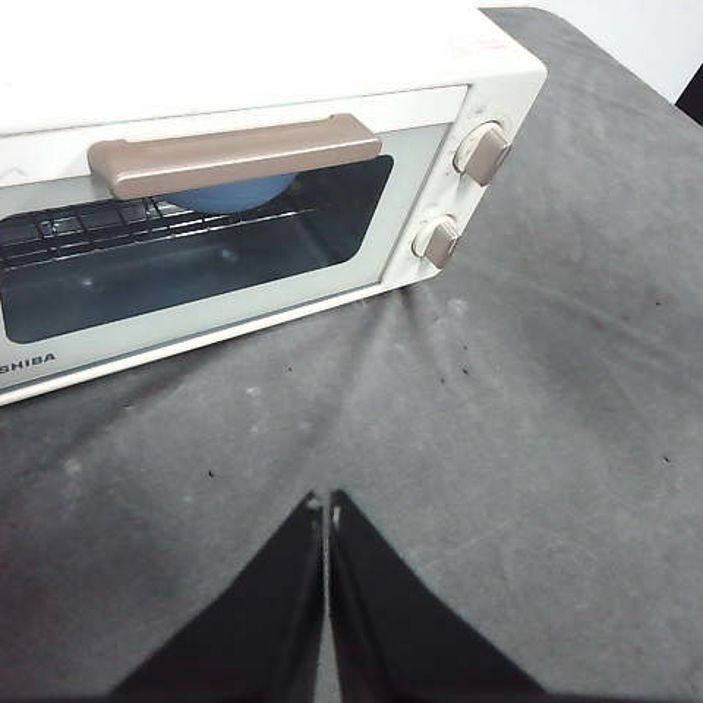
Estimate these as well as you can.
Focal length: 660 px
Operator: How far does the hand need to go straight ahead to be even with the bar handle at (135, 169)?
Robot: 6.3 in.
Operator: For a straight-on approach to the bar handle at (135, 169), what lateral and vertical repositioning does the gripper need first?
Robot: 3.0 in left, then 1.9 in up.
